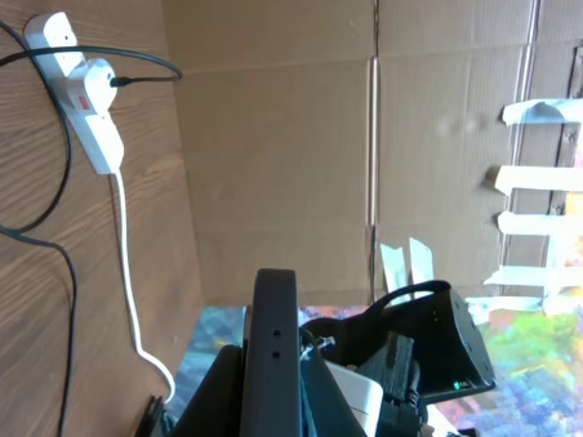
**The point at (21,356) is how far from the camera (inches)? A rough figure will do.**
15 inches

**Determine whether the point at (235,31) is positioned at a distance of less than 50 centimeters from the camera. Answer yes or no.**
No

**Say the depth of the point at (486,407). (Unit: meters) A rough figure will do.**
1.21 meters

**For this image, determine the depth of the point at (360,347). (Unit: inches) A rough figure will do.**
11 inches

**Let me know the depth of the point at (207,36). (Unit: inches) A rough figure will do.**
35 inches

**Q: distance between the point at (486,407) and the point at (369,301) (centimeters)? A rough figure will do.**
47 centimeters

